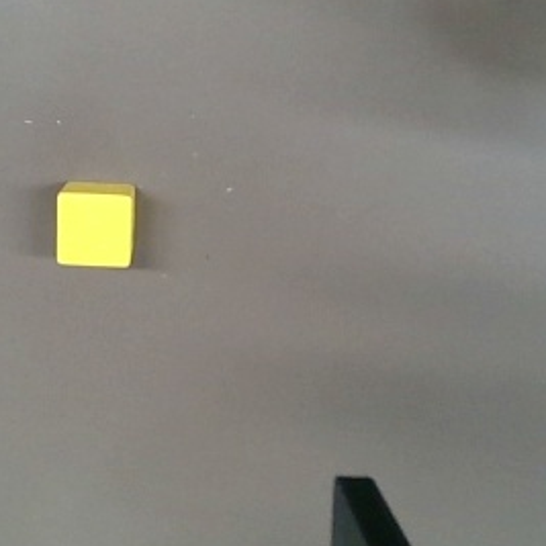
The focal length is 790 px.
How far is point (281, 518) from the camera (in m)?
0.61
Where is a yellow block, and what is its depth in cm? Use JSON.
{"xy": [95, 213], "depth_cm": 52.2}
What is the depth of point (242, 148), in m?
0.56
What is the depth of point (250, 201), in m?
0.57
